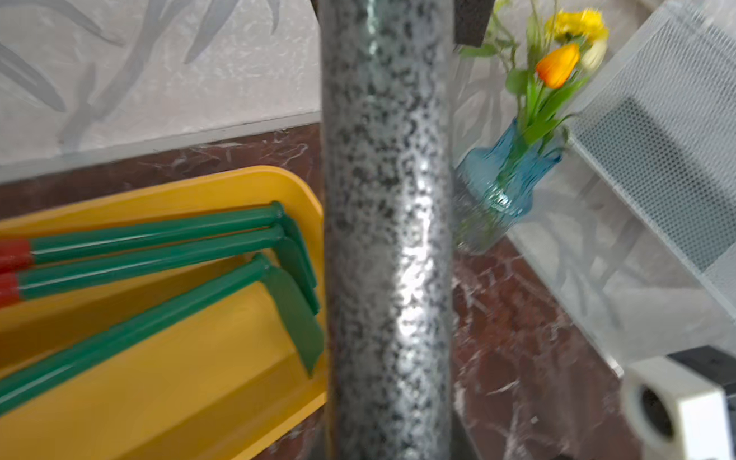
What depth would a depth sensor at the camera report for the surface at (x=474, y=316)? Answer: About 21.3in.
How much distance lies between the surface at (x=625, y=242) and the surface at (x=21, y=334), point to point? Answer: I'd say 30.6in.
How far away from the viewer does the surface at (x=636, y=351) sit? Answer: Roughly 25.4in from the viewpoint.
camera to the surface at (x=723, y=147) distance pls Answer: Around 17.2in.
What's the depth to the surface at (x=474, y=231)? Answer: Looks like 23.0in.
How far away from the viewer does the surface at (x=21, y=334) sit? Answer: About 13.6in from the camera.
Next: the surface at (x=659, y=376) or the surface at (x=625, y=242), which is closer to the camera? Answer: It looks like the surface at (x=659, y=376) is nearer.
